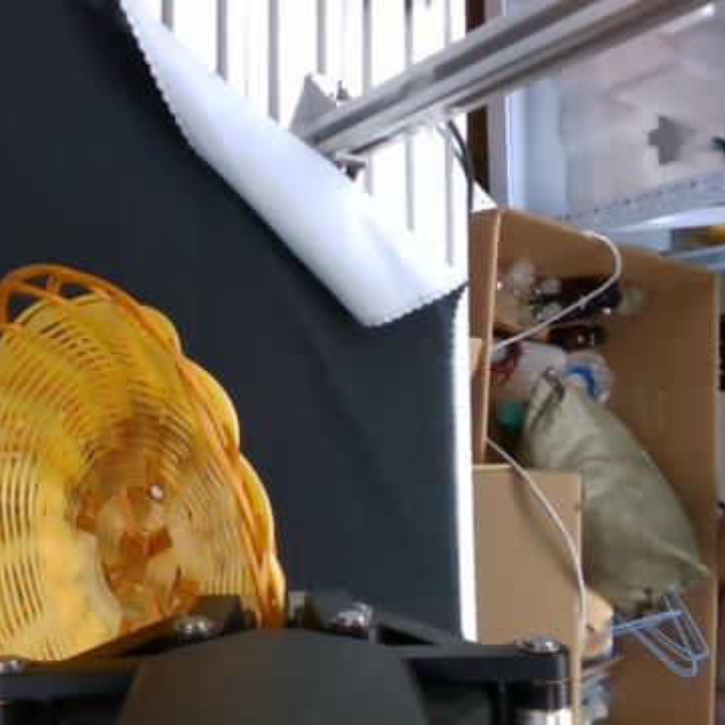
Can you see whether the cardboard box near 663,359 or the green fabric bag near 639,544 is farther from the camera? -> the cardboard box
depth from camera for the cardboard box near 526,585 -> 1.324 metres
